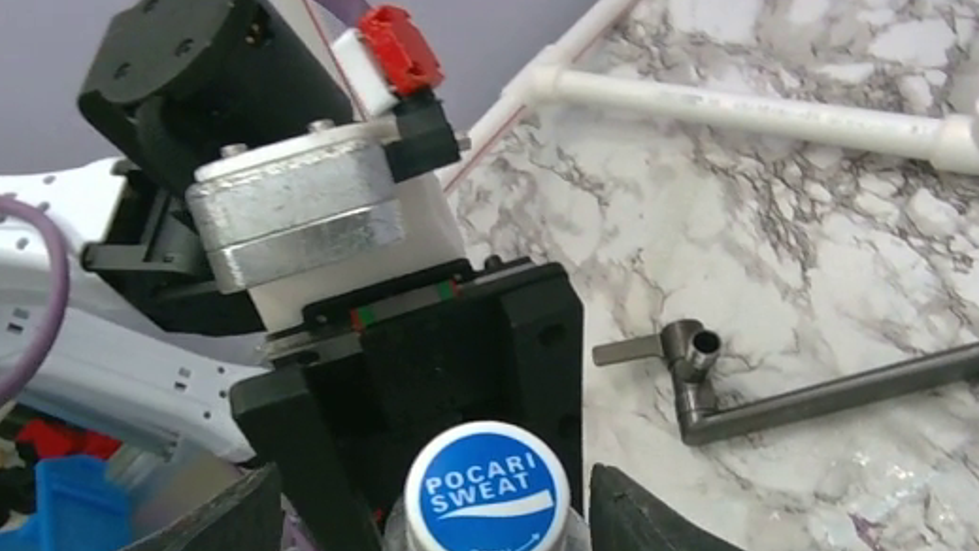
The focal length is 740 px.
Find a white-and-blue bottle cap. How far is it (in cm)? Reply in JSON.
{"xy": [487, 487], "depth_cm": 13.0}
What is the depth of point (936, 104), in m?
0.491
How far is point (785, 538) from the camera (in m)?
0.439
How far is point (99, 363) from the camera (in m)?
0.481
